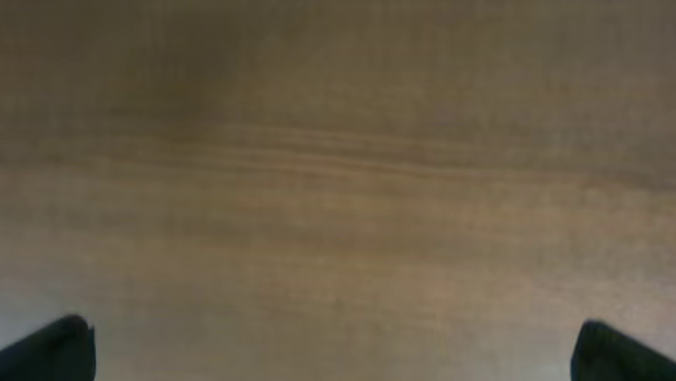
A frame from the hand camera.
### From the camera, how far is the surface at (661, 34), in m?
about 0.369 m

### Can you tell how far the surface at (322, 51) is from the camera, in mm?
about 406 mm

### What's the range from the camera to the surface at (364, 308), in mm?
about 363 mm

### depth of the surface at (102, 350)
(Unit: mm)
about 385 mm

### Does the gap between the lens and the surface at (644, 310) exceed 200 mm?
yep

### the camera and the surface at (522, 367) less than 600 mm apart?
yep

